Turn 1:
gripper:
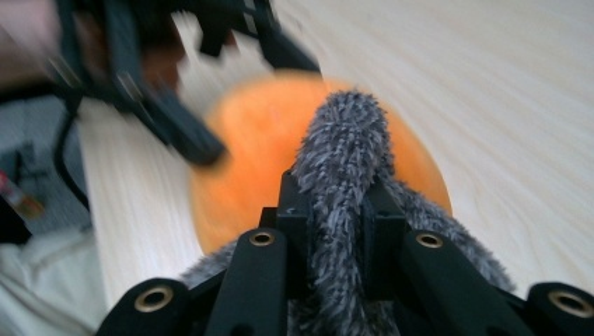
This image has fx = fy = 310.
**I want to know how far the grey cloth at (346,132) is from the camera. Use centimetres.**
9.0

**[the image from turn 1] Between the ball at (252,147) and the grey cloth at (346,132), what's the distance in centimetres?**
3.9

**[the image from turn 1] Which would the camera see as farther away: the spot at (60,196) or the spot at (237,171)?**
spot at (60,196)

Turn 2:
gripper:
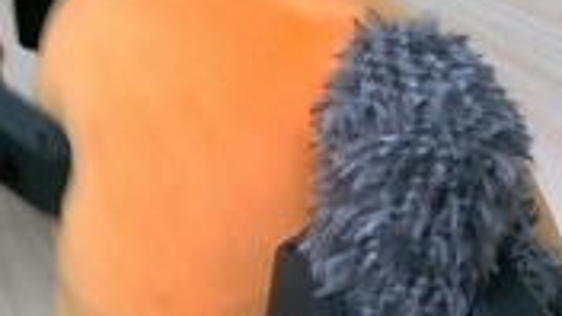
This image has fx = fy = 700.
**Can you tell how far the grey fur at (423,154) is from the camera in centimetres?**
8.7

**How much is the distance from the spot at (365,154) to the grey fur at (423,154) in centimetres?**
0.8

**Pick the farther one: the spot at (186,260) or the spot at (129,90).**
spot at (129,90)

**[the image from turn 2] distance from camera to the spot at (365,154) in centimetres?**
9.1

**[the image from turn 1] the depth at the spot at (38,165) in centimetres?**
119.2

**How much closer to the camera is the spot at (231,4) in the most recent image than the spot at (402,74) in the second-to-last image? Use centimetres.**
15.1

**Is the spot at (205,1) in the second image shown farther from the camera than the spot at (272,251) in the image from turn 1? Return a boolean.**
true

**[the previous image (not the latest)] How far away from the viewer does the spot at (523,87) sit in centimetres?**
28.0

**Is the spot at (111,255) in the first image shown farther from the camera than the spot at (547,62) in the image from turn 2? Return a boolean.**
false

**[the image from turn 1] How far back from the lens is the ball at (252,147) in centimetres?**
11.3

